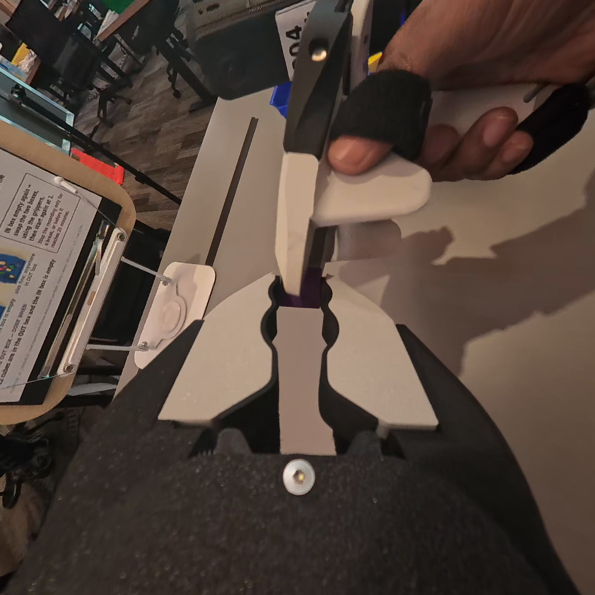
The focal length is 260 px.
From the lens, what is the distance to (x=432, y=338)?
28.3 cm

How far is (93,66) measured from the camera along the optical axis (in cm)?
312.6

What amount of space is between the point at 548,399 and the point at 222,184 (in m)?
0.61

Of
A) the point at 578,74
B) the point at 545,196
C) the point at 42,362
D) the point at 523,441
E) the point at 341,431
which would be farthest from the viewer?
the point at 42,362

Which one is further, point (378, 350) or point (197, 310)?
point (197, 310)

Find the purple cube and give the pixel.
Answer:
(305, 295)

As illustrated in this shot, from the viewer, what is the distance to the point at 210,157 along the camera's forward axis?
0.62m

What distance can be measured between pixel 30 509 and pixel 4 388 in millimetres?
2750

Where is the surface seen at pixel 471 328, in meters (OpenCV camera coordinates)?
(0.181, 0.033, 0.268)

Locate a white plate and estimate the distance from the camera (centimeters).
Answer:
(179, 309), 50.4 centimeters

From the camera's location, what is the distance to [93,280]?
0.37 m

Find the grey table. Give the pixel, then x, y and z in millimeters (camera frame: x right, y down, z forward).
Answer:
(495, 323), at (200, 27, 258)

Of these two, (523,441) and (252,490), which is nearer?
(252,490)

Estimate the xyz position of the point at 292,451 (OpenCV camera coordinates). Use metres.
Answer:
(-0.006, 0.194, 0.327)

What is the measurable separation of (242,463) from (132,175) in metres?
3.38

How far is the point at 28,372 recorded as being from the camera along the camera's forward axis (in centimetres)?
32.8

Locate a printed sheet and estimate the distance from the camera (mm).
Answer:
[35, 266], 325 mm

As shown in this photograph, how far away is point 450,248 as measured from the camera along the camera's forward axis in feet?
0.98

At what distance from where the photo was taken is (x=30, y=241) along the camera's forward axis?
1.055 feet

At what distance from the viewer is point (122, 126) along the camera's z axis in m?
3.26

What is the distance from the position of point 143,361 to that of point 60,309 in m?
0.21
